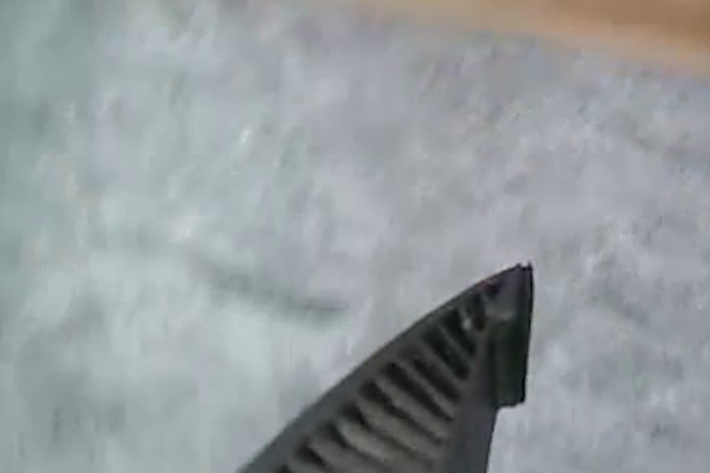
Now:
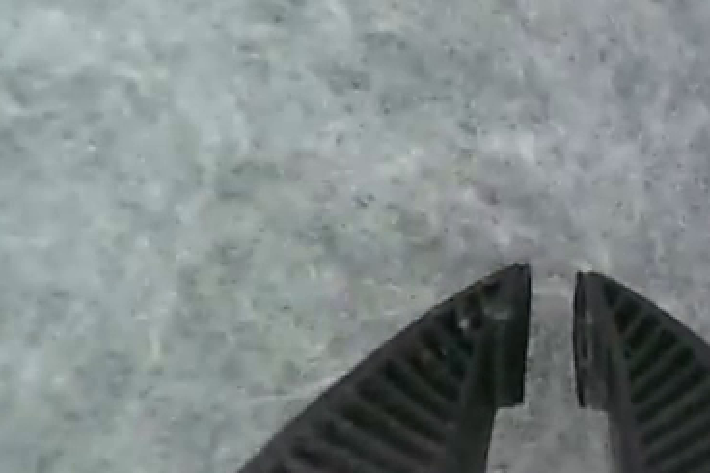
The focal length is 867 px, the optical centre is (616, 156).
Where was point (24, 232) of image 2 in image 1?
out of view
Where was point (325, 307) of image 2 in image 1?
out of view
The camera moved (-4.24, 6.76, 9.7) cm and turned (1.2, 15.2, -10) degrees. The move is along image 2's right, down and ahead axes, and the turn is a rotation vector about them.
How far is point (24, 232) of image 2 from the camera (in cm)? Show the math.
Same point in image 1: out of view, so can't triangulate
Estimated depth: about 11.5 cm
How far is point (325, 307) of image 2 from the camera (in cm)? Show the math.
Same point in image 1: out of view, so can't triangulate
Estimated depth: about 12.6 cm
